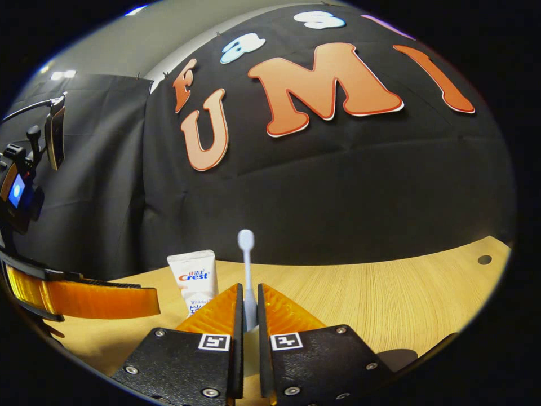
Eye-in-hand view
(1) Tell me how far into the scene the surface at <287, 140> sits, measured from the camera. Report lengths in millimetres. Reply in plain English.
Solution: The surface at <287, 140> lies at roughly 447 millimetres from the camera.
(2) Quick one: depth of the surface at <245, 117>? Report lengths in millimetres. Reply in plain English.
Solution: The surface at <245, 117> appears at a camera distance of 503 millimetres.
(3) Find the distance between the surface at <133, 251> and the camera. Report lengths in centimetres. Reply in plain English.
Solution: The range from the camera to the surface at <133, 251> is 67.9 centimetres.
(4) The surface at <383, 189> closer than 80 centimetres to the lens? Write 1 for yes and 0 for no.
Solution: 1
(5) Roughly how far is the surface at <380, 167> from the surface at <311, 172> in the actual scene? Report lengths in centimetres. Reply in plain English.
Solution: The actual distance between the surface at <380, 167> and the surface at <311, 172> is close to 16.9 centimetres.
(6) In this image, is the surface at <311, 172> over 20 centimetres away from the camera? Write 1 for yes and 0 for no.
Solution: 1
